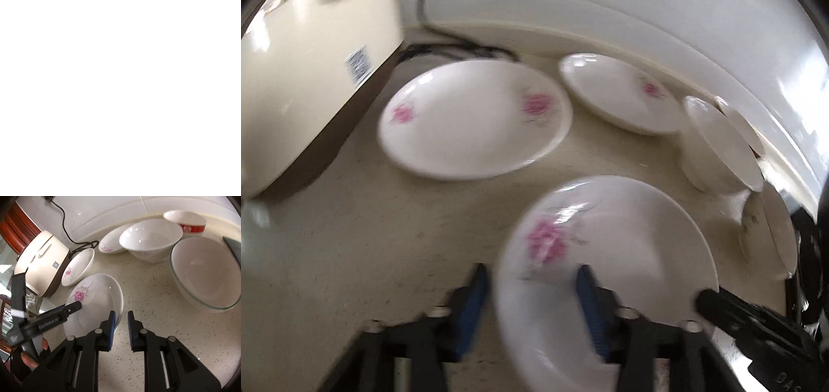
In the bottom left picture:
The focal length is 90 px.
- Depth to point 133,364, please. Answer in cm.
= 12.3
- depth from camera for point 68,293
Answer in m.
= 0.287
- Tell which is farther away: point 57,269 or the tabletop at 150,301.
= point 57,269
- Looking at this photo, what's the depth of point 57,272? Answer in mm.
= 314
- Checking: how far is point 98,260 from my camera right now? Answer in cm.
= 28.3
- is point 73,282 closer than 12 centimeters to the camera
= No.
